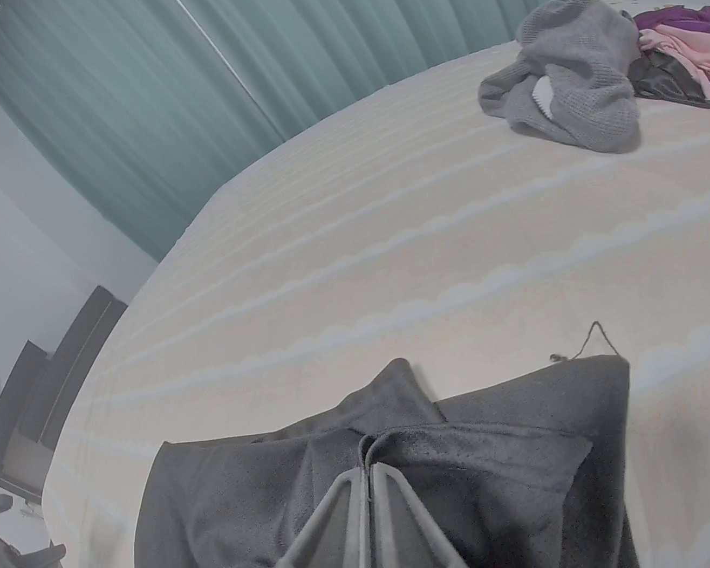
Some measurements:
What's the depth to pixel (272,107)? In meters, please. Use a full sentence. Looking through the camera, pixel (272,107) is about 1.300 meters away.
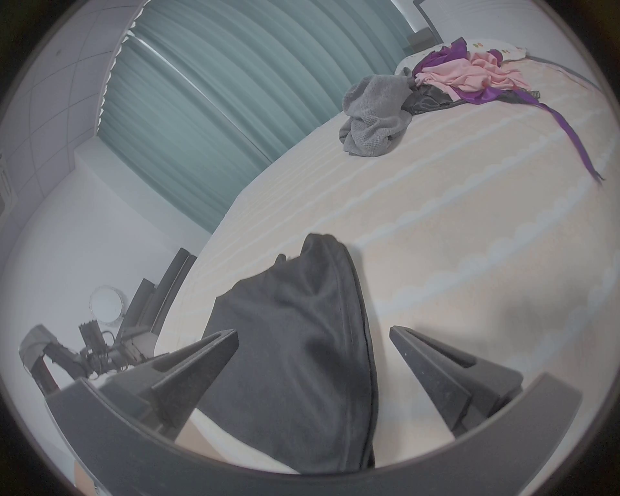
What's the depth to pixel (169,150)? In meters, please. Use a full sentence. Looking through the camera, pixel (169,150) is about 1.401 meters away.
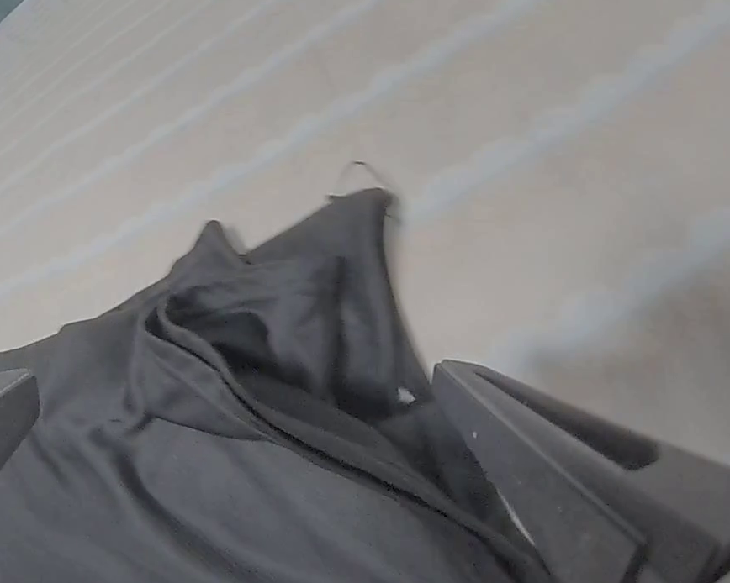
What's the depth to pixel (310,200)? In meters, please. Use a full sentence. Looking through the camera, pixel (310,200) is about 0.224 meters away.
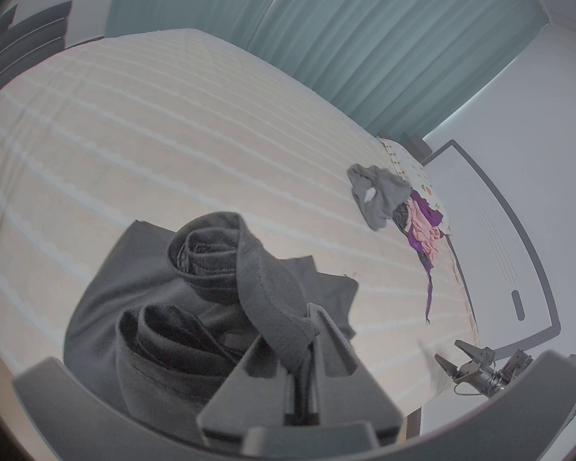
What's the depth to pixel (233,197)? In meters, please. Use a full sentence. Looking through the camera, pixel (233,197) is about 0.276 meters away.
